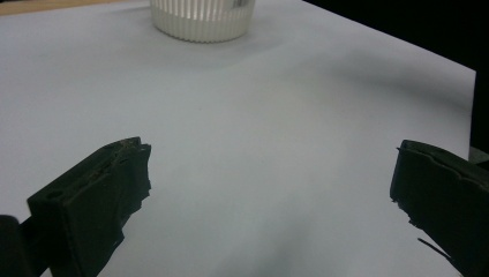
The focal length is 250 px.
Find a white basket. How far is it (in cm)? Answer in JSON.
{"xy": [196, 20], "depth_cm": 31.2}
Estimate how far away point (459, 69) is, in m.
0.447
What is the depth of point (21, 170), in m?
0.162
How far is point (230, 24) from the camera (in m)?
0.337
